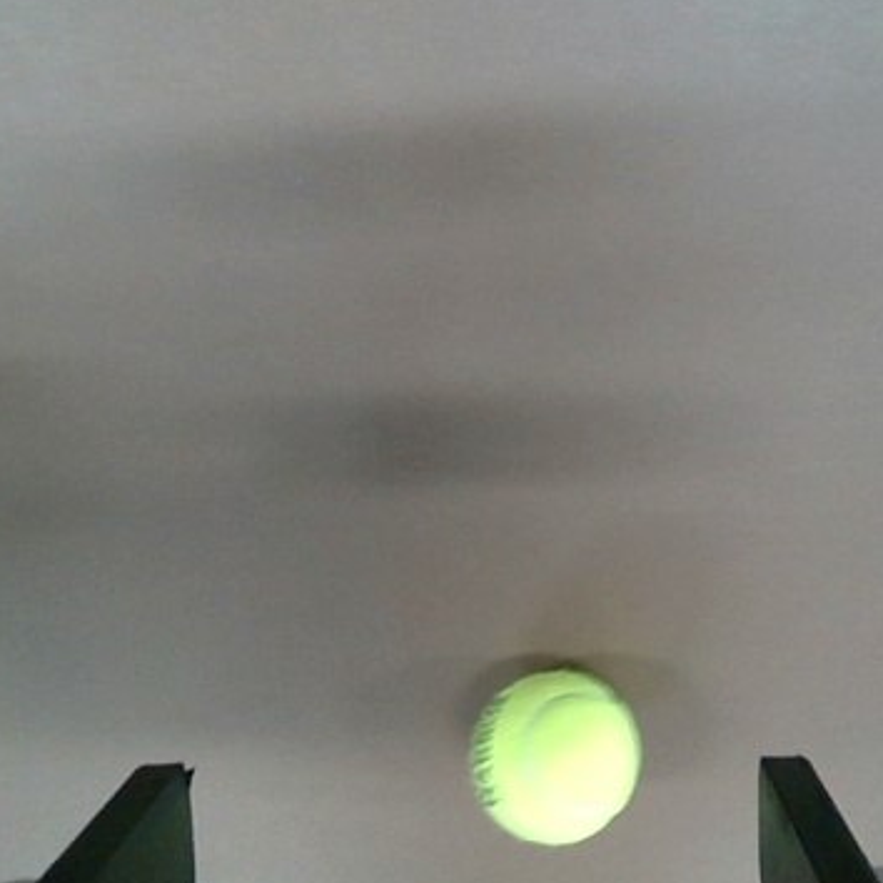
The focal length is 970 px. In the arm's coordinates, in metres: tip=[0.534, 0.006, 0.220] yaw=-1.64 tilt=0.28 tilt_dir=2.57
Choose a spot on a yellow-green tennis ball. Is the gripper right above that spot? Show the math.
Yellow-green tennis ball: at (559, 757)
Going straight down, the gripper lands at: (585, 377)
Gap right in the image ~ -0.004 m
Gap up in the image ~ -0.136 m
Image right, in the arm's axes = (cos(yaw), sin(yaw)) = (cos(-1.64), sin(-1.64)) = (-0.069, -0.998)
Image up, in the arm's axes = (-sin(yaw), cos(yaw)) = (0.998, -0.069)
Move = gap right * image right + gap up * image up = -0.004 * (-0.069, -0.998) + (-0.136) * (0.998, -0.069) = (-0.135, 0.013) m
New position = tip + move = (0.534, 0.006) + (-0.135, 0.013) = (0.399, 0.019) m
Length of the move = sqrt((-0.135)**2 + 0.013**2) = 0.136 m
Lined up (within 0.02 m)? 0.136 >= 0.02, so no
